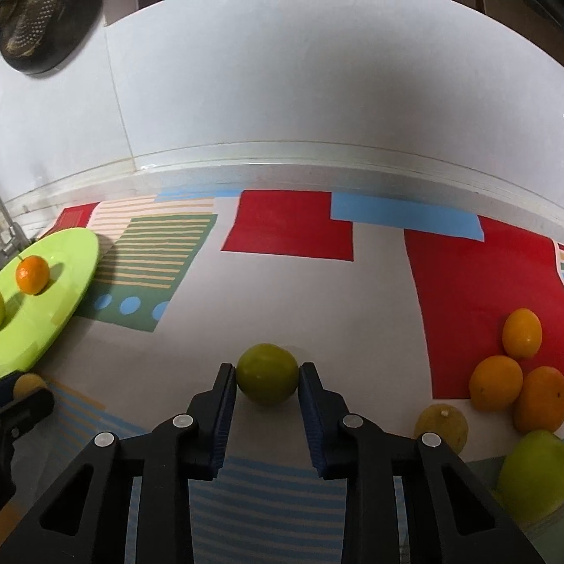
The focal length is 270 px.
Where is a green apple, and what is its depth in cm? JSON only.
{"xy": [266, 371], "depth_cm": 11.0}
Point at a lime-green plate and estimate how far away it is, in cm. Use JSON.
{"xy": [76, 247], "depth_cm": 22.3}
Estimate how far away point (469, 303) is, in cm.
15.5
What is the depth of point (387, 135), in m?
0.20
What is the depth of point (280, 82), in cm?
18.5
